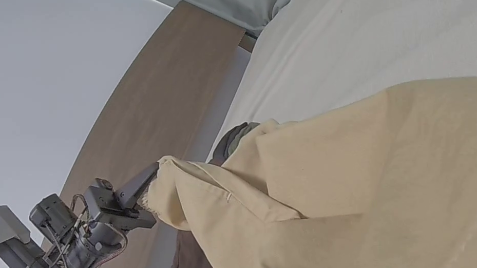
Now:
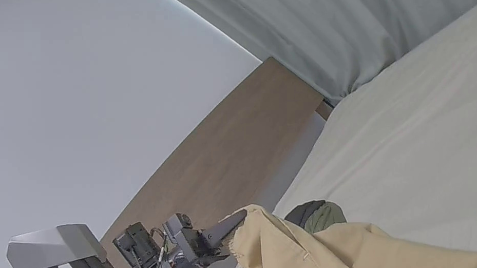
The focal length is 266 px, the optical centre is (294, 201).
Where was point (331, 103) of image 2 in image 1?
[254, 35]
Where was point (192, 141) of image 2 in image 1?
[114, 105]
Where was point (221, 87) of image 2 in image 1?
[135, 43]
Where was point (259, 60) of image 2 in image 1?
[169, 7]
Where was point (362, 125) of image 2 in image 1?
[280, 42]
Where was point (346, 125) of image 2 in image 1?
[268, 48]
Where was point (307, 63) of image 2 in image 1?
out of view
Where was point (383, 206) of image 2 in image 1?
[296, 104]
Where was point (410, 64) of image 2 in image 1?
out of view
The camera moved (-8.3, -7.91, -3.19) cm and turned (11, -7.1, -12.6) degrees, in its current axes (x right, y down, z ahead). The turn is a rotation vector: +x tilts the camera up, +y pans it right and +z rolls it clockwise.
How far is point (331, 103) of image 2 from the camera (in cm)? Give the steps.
Match in image 1: (254, 35)
Lens distortion: too large to triangulate
Estimated depth ≈ 147.5 cm
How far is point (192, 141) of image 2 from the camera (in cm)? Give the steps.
Match in image 1: (114, 105)
Lens distortion: too large to triangulate
Estimated depth ≈ 109.3 cm
